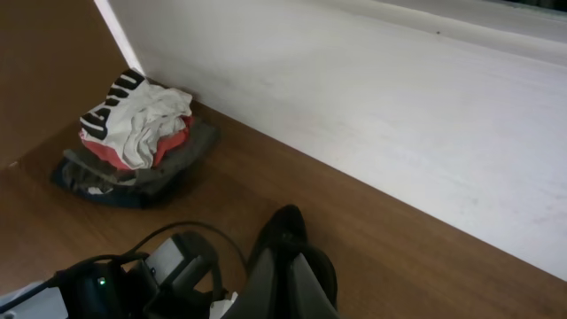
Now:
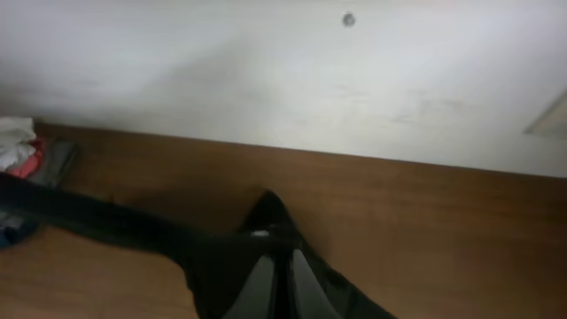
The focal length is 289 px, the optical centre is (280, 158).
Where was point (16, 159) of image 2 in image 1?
[171, 131]
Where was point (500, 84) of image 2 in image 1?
out of view
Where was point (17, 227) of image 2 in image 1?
[151, 193]
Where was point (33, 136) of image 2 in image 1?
[189, 113]
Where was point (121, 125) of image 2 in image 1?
[263, 127]
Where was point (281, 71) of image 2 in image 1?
[494, 143]
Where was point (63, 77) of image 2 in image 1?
[237, 69]
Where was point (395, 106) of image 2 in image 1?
out of view
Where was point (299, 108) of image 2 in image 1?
[484, 186]
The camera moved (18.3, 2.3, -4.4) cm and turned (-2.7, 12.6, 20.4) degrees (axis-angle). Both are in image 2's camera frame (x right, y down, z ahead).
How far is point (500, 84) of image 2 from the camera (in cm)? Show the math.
Match in image 1: out of view, so can't triangulate
Depth ≈ 44.9 cm
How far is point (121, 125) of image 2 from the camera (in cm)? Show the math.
Match in image 1: (263, 127)
Lens distortion: small
With the camera's turn undone = (263, 127) rotated by (2.7, -12.6, -20.4) degrees = (185, 132)
Parallax in x = 185 - 121 = 64 px
Pixels from centre = 185 - 280 = -95 px
Depth = (focal length · move right - pixels from centre · move ahead) / parallax = (289 · 18.3 - (-95) · (-4.4)) / 64 = (5288.7 - 418) / 64 = 4870.7 / 64 = 76.1 cm
